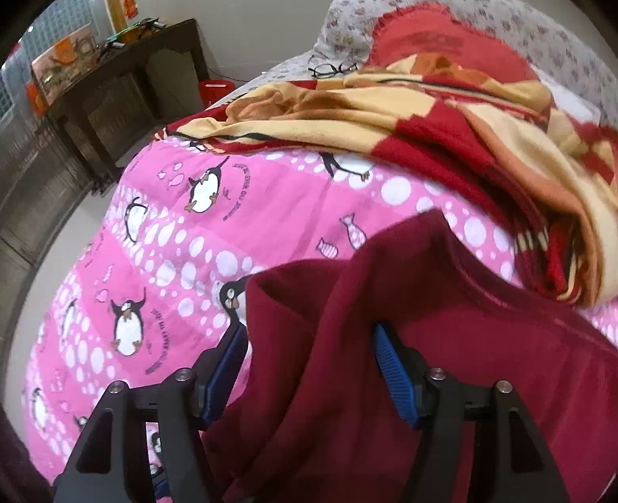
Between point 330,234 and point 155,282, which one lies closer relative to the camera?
point 330,234

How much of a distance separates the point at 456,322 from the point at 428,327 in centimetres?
1.7

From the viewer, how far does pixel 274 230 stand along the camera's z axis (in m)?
0.155

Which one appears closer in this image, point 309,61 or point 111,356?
point 111,356

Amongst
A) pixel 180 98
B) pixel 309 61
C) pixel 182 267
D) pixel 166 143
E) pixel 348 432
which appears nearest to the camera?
pixel 348 432

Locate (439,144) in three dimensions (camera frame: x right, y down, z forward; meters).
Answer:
(0.091, -0.076, 0.143)

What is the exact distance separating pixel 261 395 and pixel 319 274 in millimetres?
62

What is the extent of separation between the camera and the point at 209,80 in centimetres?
115.1

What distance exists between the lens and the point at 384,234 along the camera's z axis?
9.7 centimetres

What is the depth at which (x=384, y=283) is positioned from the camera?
0.101 metres

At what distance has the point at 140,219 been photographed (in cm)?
21.2

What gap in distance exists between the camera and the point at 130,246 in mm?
206

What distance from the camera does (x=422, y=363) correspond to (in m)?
0.073

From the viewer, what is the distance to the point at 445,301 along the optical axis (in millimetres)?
112

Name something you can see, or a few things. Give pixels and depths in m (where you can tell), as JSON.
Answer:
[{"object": "dark wooden table", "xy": [119, 71]}, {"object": "red cushion", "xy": [443, 42]}, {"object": "quilt", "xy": [172, 254], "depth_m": 0.174}]

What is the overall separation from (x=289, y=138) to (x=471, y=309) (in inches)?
6.63

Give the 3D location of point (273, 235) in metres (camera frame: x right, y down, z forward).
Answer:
(-0.022, -0.010, 0.154)

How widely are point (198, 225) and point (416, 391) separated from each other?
0.573ft
